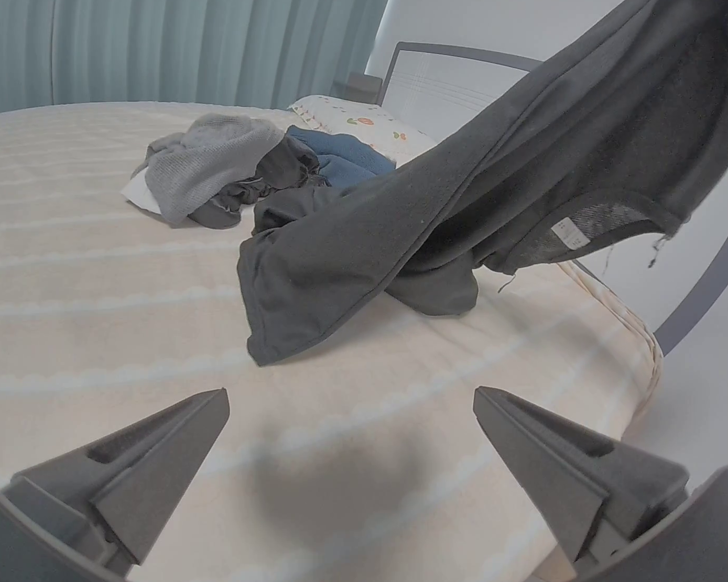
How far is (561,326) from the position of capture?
38.4cm

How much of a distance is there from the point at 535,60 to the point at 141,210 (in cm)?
100.6

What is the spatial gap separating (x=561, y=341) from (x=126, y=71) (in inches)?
72.06

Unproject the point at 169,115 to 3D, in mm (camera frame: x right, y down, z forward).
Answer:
(-600, -530, 609)

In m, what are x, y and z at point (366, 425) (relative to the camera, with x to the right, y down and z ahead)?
(0.002, 0.103, 0.200)

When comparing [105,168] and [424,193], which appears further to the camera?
[105,168]

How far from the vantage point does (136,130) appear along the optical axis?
472 millimetres

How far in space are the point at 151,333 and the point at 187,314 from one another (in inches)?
1.46

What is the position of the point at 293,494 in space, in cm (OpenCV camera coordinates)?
(-4.3, 13.1, 14.9)

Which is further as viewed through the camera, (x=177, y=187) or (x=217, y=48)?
(x=217, y=48)

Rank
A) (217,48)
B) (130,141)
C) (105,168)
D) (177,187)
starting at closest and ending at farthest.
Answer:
(177,187) < (105,168) < (130,141) < (217,48)

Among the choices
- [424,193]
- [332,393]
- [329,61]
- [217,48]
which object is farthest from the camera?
[329,61]

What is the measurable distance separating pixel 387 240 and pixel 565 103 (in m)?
0.125

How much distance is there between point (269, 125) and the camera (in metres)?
0.336

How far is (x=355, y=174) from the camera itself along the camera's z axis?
42.6 cm

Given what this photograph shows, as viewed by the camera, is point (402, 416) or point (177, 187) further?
point (177, 187)

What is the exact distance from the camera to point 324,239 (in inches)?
7.21

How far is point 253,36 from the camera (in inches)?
36.16

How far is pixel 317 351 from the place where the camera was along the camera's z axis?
237 millimetres

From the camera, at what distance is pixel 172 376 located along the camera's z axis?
0.574ft

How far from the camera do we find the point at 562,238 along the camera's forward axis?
0.195 m

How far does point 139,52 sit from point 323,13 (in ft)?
3.147

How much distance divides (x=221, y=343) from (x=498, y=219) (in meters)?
0.238
